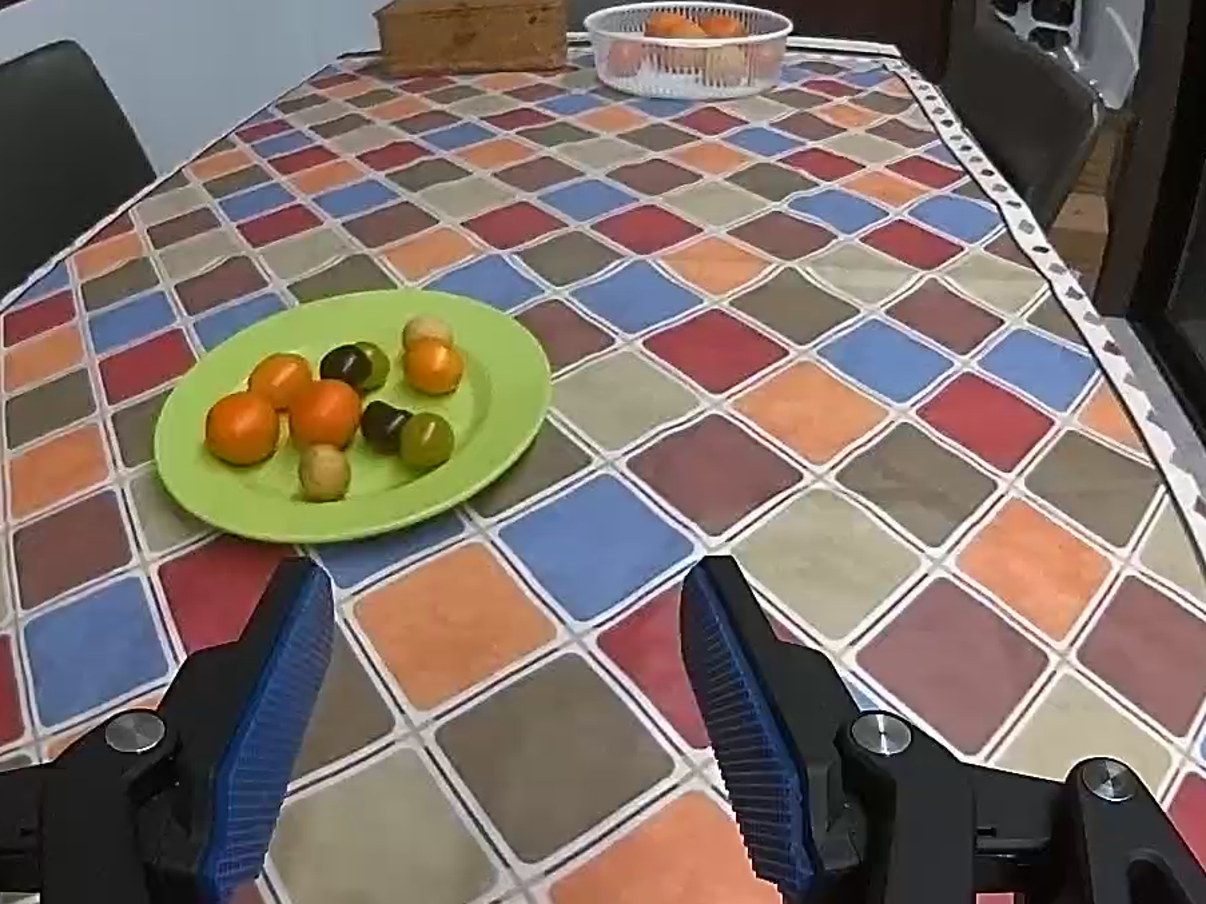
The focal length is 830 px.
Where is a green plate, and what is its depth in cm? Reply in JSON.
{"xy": [505, 393], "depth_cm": 44.2}
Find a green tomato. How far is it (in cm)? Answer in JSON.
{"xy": [424, 442], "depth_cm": 39.7}
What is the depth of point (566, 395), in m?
0.458
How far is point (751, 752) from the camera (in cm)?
8.8
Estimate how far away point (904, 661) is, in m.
0.289
